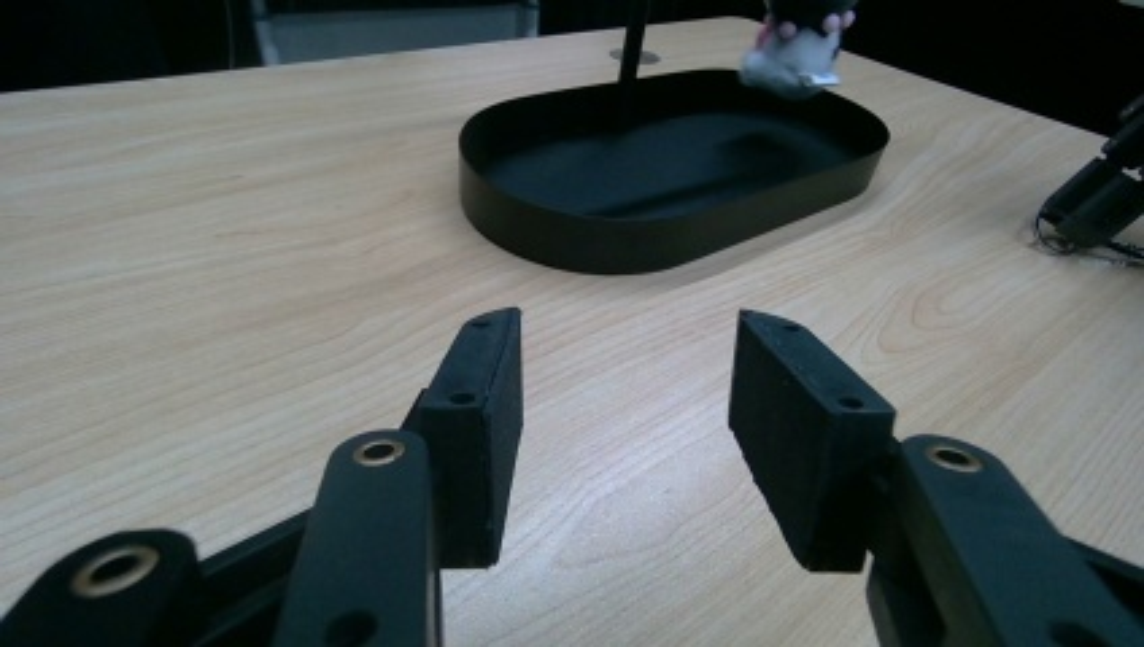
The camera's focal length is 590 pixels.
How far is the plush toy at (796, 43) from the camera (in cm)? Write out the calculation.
Physical size ≈ 4.9 cm
Edges: (760, 34), (836, 53)
Apparent size = √((836 − 760)² + (53 − 34)²) = 78 px
Depth = focal length × physical size ÷ apparent size = 590 × 4.9 ÷ 78 = 37.1 cm
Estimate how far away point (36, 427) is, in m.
0.191
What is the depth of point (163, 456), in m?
0.186
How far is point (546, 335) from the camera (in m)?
0.245
